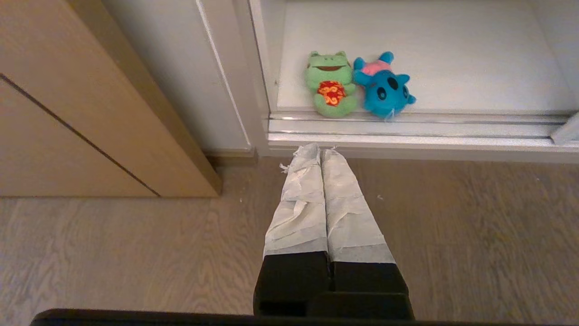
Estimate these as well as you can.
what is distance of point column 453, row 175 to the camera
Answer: approx. 77.0 cm
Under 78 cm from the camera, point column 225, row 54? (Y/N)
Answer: Y
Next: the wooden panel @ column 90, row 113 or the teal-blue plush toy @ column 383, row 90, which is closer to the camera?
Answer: the wooden panel
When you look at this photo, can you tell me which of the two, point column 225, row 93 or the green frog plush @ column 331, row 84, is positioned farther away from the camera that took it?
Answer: the green frog plush @ column 331, row 84
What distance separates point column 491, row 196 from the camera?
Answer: approx. 74.0 cm
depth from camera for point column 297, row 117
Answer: approx. 78.8 cm
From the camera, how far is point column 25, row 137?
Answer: approx. 49.4 cm
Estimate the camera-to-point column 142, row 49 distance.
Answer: approx. 45.8 cm
